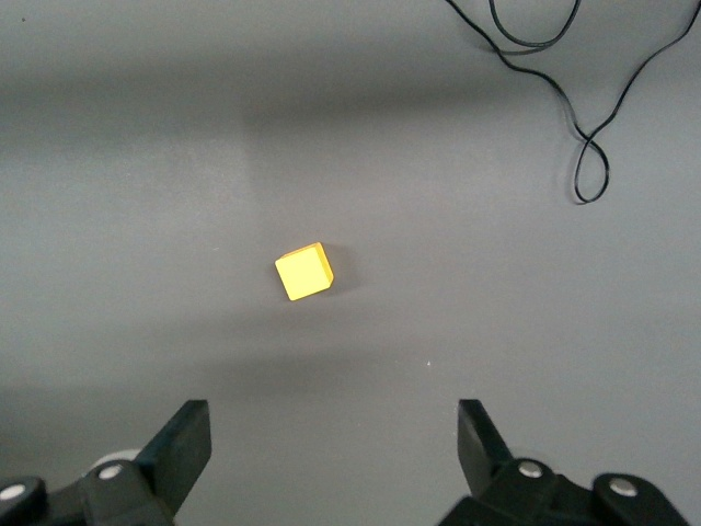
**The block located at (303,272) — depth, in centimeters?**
48.9 cm.

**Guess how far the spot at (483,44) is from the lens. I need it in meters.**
0.486 m.

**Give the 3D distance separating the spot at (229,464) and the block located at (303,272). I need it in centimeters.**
31.2 cm.

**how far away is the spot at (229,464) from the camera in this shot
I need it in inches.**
23.2 in.

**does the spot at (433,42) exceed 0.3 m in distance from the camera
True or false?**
True.

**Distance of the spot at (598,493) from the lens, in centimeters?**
9.7 cm.

